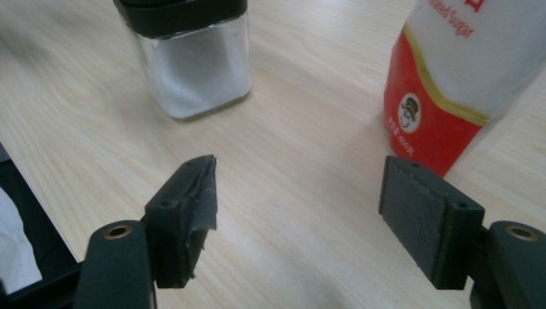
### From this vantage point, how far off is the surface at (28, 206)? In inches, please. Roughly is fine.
It's about 7 in away.

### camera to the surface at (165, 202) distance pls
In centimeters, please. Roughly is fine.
The camera is 7 cm from the surface at (165, 202).

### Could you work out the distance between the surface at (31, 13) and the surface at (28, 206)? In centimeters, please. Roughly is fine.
About 28 cm, straight-line.

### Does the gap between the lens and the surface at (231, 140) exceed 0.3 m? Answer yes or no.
No

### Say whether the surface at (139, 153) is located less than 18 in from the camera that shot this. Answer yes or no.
Yes

